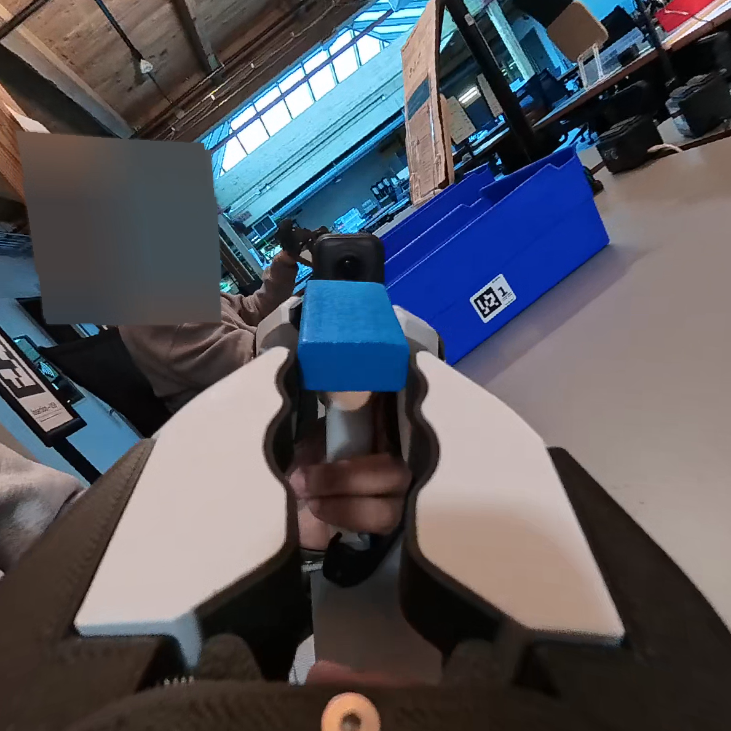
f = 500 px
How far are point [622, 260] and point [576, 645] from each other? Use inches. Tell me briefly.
Approximately 18 inches.
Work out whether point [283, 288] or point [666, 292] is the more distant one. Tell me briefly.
Looks like point [283, 288].
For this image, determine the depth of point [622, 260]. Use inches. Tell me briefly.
Depth: 18 inches.
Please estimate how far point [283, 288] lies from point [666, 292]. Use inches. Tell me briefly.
approx 38 inches
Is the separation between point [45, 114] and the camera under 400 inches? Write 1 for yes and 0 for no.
1
